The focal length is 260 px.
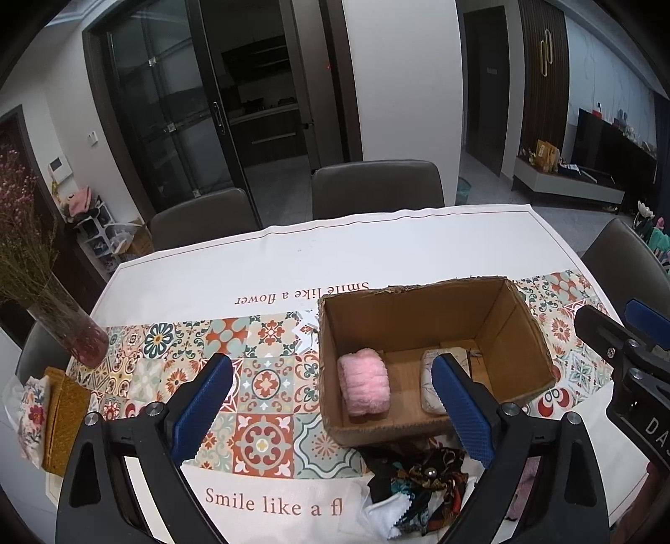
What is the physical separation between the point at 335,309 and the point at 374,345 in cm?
10.5

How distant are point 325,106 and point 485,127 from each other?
2530 millimetres

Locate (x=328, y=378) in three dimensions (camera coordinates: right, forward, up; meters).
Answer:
(-0.003, 0.246, -0.093)

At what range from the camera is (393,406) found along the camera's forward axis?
32.5 centimetres

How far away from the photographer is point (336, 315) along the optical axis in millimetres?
307

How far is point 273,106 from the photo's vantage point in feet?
8.686

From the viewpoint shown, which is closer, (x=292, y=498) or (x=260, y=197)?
(x=292, y=498)

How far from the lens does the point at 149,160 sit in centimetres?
129.4

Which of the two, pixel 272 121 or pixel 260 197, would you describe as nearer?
pixel 260 197

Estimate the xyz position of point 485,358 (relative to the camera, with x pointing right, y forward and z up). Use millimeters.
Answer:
(236, 334, -114)

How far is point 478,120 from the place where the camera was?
2.522m

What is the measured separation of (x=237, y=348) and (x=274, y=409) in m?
0.141

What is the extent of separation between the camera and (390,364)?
371 millimetres

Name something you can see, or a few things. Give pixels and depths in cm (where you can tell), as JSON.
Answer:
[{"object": "open cardboard box", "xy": [419, 306], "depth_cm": 30.1}, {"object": "white cloth", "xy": [381, 517]}, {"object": "pink fluffy roll", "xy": [363, 383], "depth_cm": 29.5}, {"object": "dark patterned scarf", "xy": [423, 481], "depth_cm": 21.3}, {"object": "pale printed pouch", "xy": [431, 389]}]

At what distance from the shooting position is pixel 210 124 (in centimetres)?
120.2

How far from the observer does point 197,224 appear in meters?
0.701

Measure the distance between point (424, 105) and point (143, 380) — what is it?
5.283ft
